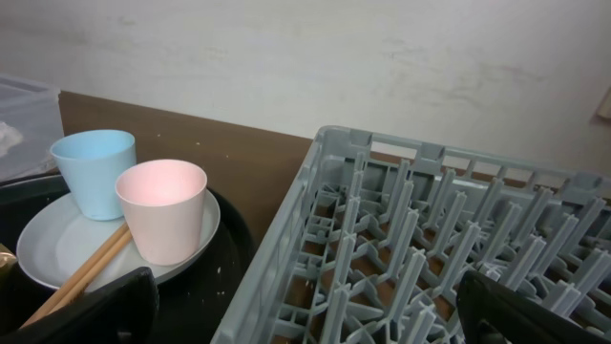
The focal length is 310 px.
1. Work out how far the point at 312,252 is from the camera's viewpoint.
Approximately 33.9 cm.
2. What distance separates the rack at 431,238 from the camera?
Approximately 38.9 cm.
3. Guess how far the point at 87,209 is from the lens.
Approximately 33.7 cm.
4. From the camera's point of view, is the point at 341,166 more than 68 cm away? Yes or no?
No.
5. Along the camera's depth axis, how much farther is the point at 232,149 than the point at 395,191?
Approximately 17.2 cm.
